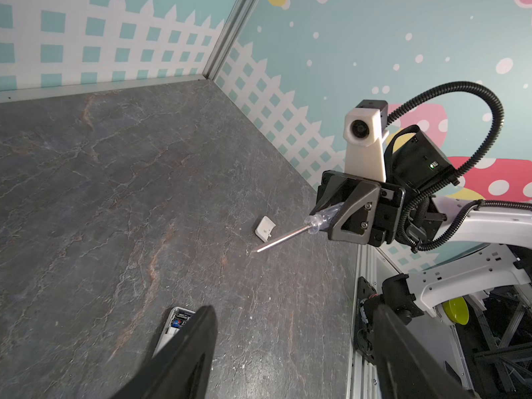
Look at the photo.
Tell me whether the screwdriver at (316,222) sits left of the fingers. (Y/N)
N
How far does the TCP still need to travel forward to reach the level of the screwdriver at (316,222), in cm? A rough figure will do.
Roughly 10 cm ahead of the tips.
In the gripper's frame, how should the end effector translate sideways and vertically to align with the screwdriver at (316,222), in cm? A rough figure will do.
You'd move 2 cm right and 2 cm down.
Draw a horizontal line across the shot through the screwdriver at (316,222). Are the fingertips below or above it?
In the shot, the fingertips are below the screwdriver at (316,222).
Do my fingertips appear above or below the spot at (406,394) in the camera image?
The fingertips appear above the spot at (406,394) in the camera image.
